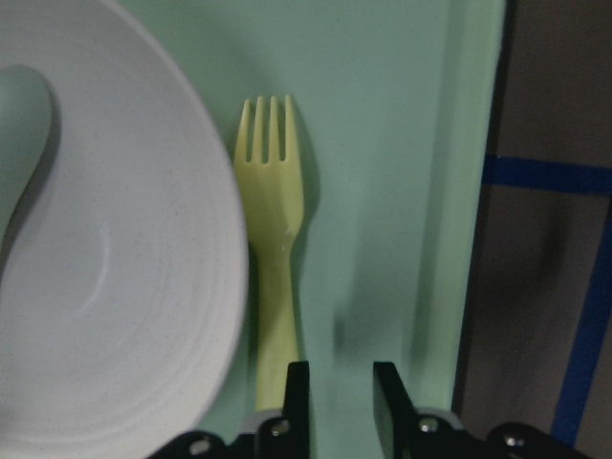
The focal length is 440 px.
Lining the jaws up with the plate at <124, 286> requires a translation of 0.087 metres left and 0.033 metres up.
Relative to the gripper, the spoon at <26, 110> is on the left.
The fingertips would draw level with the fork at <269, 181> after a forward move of 0.015 metres.
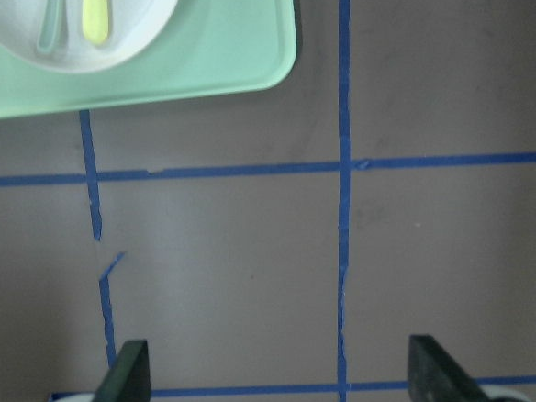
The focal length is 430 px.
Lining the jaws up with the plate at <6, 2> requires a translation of 0.221 metres left and 0.202 metres up.
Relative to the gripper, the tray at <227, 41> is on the left.
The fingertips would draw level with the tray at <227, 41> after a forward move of 0.239 metres.
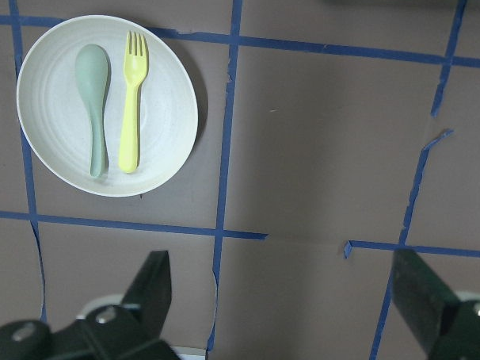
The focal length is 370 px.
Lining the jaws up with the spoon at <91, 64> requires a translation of 0.199 metres left and 0.099 metres up.
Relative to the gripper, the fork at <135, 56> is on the left.
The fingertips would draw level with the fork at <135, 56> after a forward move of 0.268 metres.
